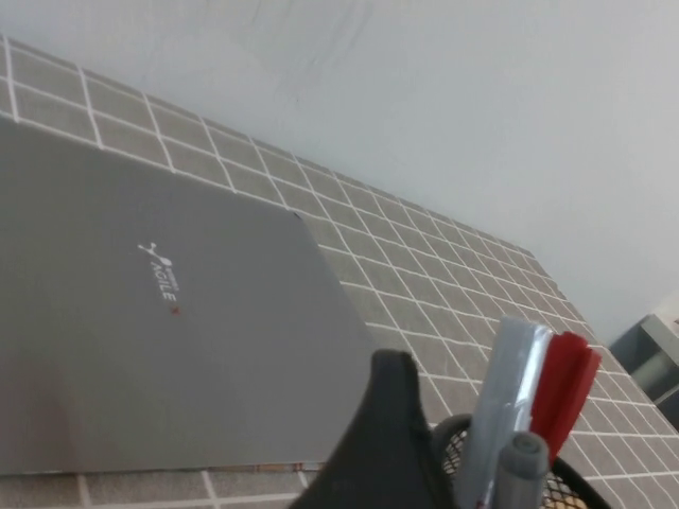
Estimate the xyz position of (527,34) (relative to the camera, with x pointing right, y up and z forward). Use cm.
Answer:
(17.6, 20.7, 58.5)

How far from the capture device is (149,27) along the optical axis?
44.4 centimetres

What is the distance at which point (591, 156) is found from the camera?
2.437ft

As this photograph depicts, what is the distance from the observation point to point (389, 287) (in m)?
0.493

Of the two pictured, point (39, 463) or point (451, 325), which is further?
point (451, 325)

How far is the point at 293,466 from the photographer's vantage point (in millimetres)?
282

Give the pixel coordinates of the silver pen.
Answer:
[511, 392]

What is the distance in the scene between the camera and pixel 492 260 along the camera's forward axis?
716 millimetres

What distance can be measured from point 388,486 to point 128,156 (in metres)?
0.377

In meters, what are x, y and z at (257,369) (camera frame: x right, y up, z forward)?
(-0.037, -0.053, 0.319)

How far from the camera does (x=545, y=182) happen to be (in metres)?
0.745

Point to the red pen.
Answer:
(564, 384)

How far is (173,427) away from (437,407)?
0.632 feet

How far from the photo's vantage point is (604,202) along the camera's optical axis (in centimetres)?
81.7

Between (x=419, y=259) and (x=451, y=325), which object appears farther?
(x=419, y=259)

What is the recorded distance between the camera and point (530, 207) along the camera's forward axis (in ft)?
2.514

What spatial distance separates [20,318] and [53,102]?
0.195 m

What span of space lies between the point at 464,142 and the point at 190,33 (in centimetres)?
30.3

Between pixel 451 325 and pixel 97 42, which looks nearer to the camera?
pixel 97 42
